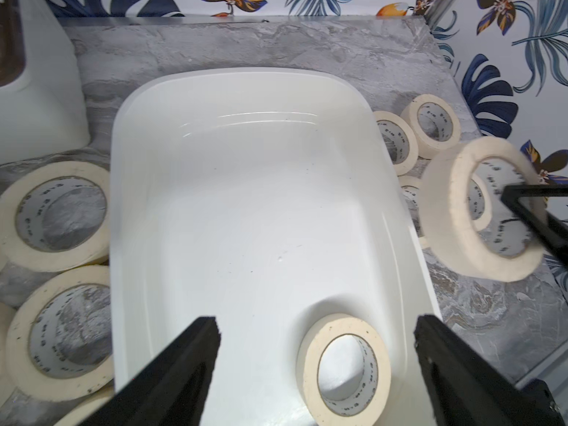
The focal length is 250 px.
lateral correction for the cream art tape roll @ 25,203: Left.
the cream art tape roll @ 25,203 z distance from camera: 10.6 in.
